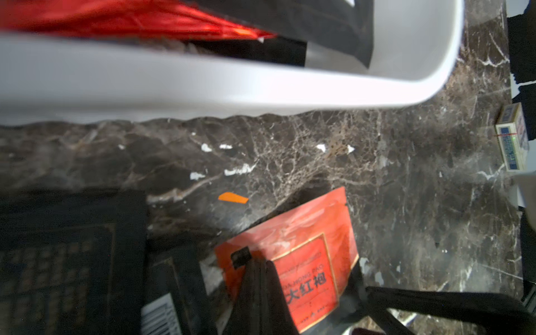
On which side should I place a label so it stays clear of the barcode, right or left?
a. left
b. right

b. right

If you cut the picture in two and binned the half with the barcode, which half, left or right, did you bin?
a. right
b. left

b. left

